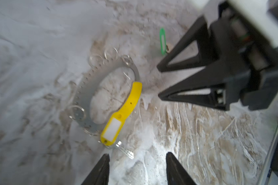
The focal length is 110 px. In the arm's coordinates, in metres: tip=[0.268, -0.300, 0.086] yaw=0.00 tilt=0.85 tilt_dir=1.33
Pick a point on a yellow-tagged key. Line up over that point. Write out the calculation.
Yellow-tagged key: pixel (125, 151)
Where the gripper would land: (121, 152)
Error right in the image ≈ 0.006 m
Error up in the image ≈ 0.001 m
Image right, in the arm's axes = (cos(yaw), sin(yaw)) = (cos(0.00), sin(0.00)) = (1.000, 0.000)
Image up, in the arm's axes = (-sin(yaw), cos(yaw)) = (0.000, 1.000)
Move = error right · image right + error up · image up = 0.006 · (1.000, 0.000) + 0.001 · (0.000, 1.000) = (0.006, 0.001) m
Goal = tip + move = (0.268, -0.300) + (0.006, 0.001) = (0.274, -0.299) m
Distance to move = √(0.006² + 0.001²) = 0.006 m
Lined up already (within 0.02 m)? 0.006 < 0.02, so yes
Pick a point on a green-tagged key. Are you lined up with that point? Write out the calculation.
Green-tagged key: pixel (162, 40)
Where the gripper would land: (121, 152)
Error right in the image ≈ 0.072 m
Error up in the image ≈ 0.194 m
Image right, in the arm's axes = (cos(yaw), sin(yaw)) = (cos(0.00), sin(0.00)) = (1.000, 0.000)
Image up, in the arm's axes = (-sin(yaw), cos(yaw)) = (0.000, 1.000)
Move = error right · image right + error up · image up = 0.072 · (1.000, 0.000) + 0.194 · (0.000, 1.000) = (0.072, 0.194) m
Goal = tip + move = (0.268, -0.300) + (0.072, 0.194) = (0.340, -0.106) m
Distance to move = √(0.072² + 0.194²) = 0.207 m
Lined up (within 0.02 m)? 0.207 ≥ 0.02, so no
